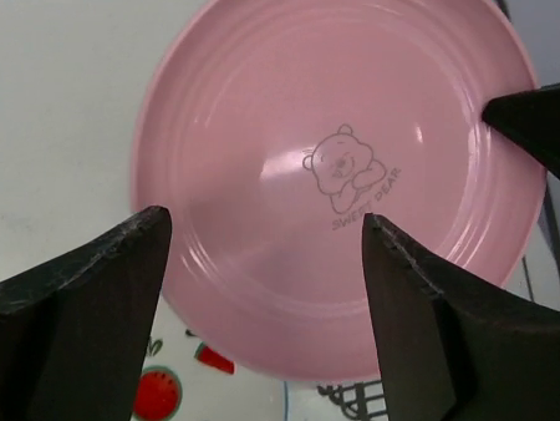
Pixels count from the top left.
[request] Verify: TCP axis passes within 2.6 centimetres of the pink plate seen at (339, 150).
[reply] no
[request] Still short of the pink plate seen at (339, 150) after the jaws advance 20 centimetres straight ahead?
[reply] no
